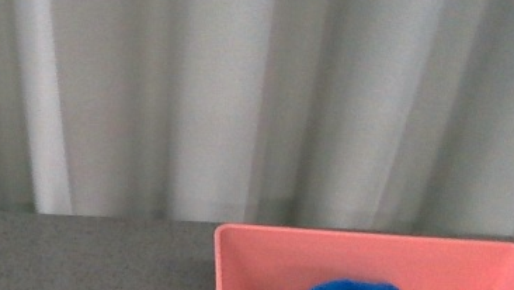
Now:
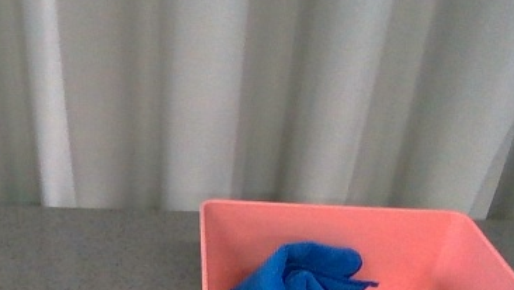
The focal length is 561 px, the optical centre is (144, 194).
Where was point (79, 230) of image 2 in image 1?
[74, 243]
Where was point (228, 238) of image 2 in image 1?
[248, 270]
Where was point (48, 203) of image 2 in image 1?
[40, 209]
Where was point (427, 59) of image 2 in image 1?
[478, 56]
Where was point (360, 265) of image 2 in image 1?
out of view
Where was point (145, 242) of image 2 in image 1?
[148, 260]
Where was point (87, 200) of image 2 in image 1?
[84, 207]
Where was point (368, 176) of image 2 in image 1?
[402, 186]
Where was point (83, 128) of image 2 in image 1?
[80, 129]
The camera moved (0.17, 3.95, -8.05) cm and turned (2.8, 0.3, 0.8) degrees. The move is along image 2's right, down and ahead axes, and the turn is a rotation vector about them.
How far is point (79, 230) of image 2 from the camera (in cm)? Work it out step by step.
Same point in image 1: (74, 243)
Lens distortion: small
Without the rotation = (74, 243) rotated by (-2.8, -0.3, -0.8) degrees = (72, 272)
Parallax in y = 272 - 230 = 42 px
Pixels from centre = 272 - 194 = 78 px
Depth = (focal length × move down - pixels from centre × move ahead) / parallax = (561 × 3.95 - 78 × (-8.05)) / 42 = (2215.95 - (-627.9)) / 42 = 2843.85 / 42 = 67.7 cm
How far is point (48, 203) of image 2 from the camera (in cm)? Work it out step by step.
Same point in image 1: (40, 209)
Lens distortion: small
Without the rotation = (40, 209) rotated by (-2.8, -0.3, -0.8) degrees = (37, 238)
Parallax in y = 238 - 203 = 35 px
Pixels from centre = 238 - 194 = 44 px
Depth = (focal length × move down - pixels from centre × move ahead) / parallax = (561 × 3.95 - 44 × (-8.05)) / 35 = (2215.95 - (-354.2)) / 35 = 2570.15 / 35 = 73.4 cm
